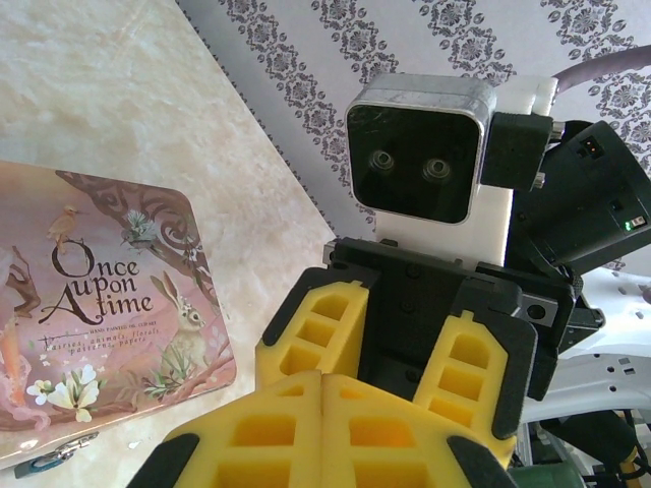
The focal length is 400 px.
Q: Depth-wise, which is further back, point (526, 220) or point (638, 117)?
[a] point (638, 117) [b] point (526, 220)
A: a
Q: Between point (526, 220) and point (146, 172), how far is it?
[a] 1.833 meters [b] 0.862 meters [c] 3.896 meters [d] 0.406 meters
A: d
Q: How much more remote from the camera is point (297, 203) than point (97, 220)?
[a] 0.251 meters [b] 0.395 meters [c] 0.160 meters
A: b
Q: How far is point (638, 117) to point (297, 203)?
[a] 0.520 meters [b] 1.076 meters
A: a
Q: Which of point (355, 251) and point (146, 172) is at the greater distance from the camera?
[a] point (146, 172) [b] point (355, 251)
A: a
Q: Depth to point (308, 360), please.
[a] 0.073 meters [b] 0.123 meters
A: b
